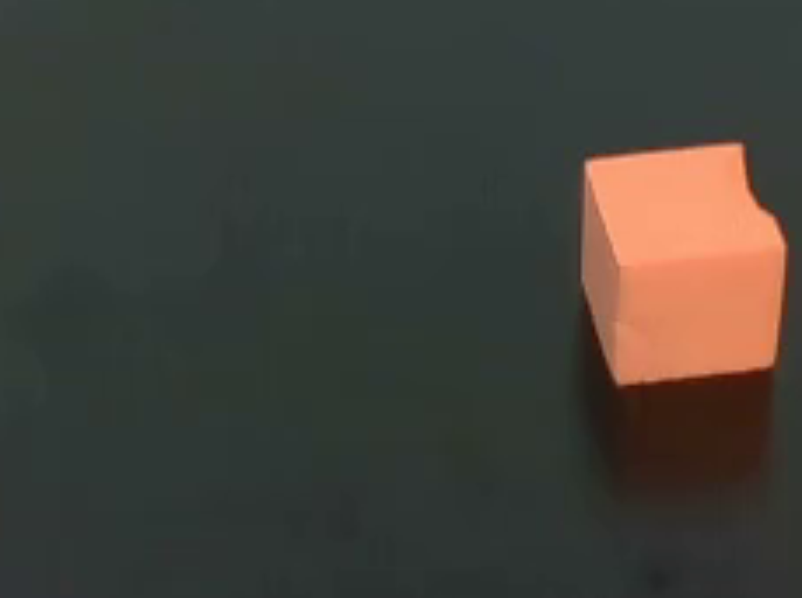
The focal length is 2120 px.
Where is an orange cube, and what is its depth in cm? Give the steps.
Location: (684, 253)
Endpoints: (673, 153), (696, 376)
Apparent size = sqrt((696 - 673)^2 + (376 - 153)^2) = 224 px
Actual size: about 5.3 cm
Depth = focal length * actual size / apparent size = 2120 * 5.3 / 224 = 50.2 cm
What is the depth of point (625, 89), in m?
0.573
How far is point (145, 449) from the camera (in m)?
0.475
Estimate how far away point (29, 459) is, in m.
0.474
